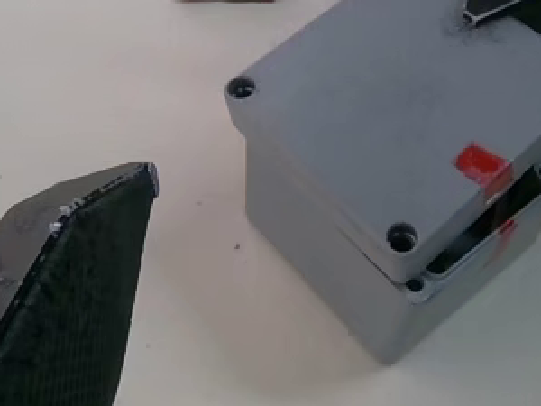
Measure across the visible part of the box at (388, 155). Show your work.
Real size ~ 9.8 cm
Endpoints: (281, 253), (527, 30)
Apparent size = sqrt((527 - 281)**2 + (253 - 30)**2) = 332 px
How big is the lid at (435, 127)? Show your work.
Real size ~ 7.0 cm
Endpoints: (327, 11), (498, 195)
Apparent size = sqrt((498 - 327)**2 + (195 - 11)**2) = 251 px
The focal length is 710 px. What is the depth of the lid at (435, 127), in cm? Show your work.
Depth = focal length * real size / apparent size = 710 * 7.0 / 251 = 19.8 cm
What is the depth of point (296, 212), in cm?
19.6
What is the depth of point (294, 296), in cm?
21.7
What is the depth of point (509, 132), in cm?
17.9
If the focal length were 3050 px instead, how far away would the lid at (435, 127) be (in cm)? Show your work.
Depth = focal length * real size / apparent size = 3050 * 7.0 / 251 = 85.1 cm
